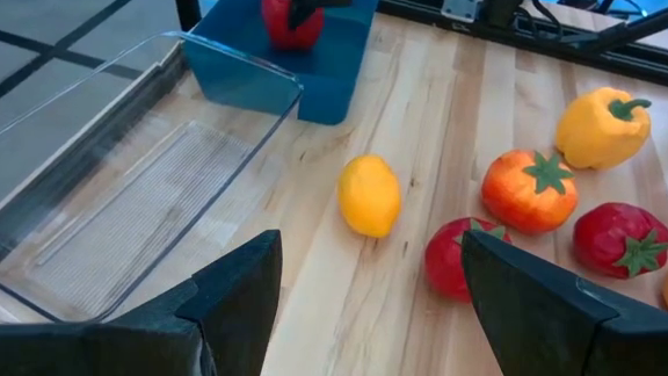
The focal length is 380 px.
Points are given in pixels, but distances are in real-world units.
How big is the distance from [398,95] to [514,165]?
184 millimetres

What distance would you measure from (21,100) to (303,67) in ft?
5.438

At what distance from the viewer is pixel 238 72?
15.05 inches

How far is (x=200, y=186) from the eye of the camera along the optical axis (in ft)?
1.185

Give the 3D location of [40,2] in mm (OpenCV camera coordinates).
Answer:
(-1563, -983, 1979)

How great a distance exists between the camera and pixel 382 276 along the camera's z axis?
0.322 meters

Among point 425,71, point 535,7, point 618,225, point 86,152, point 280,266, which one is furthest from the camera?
point 535,7

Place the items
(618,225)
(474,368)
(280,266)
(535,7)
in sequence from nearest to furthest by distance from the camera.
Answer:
(280,266), (474,368), (618,225), (535,7)

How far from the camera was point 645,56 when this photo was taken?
560mm

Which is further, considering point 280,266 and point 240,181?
point 240,181

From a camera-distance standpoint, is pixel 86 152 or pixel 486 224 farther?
pixel 86 152

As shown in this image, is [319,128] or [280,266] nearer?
[280,266]

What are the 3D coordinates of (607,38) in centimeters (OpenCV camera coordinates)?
(39.0, -21.3, 52.5)

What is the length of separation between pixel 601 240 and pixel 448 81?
0.274 m

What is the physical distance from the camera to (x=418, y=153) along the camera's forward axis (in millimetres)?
414

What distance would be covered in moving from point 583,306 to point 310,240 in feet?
0.928

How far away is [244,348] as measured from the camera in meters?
0.078

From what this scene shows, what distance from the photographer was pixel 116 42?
6.027ft

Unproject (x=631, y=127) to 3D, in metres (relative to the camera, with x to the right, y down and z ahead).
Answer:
(0.296, -0.061, 0.367)

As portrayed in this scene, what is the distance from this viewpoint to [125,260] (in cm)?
31.0

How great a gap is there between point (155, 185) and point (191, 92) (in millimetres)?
136

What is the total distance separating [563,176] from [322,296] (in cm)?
23.5

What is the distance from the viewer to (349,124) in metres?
0.431
